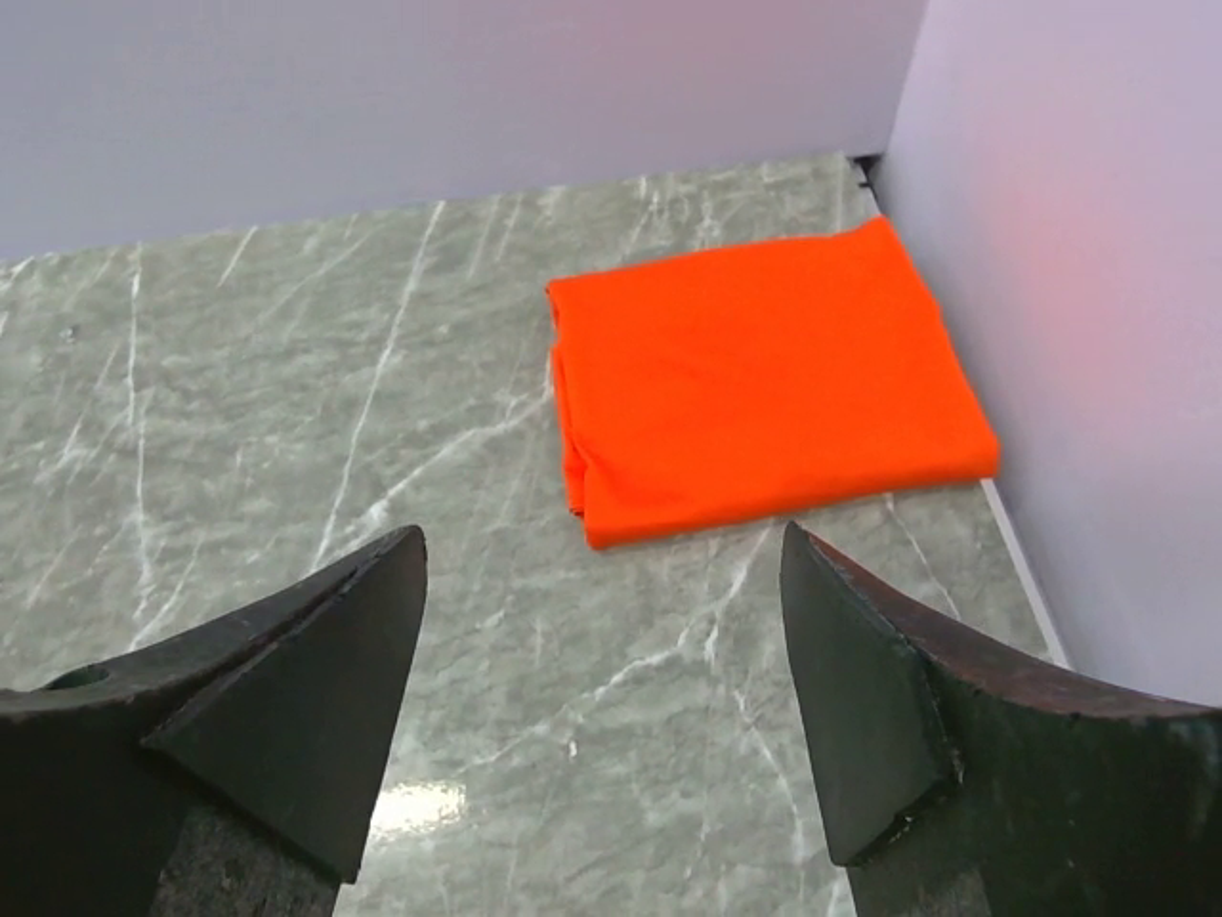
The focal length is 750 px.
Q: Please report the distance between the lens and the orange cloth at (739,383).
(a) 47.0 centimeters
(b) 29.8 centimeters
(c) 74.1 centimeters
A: (a) 47.0 centimeters
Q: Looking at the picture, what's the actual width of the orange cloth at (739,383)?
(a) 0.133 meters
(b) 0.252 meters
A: (b) 0.252 meters
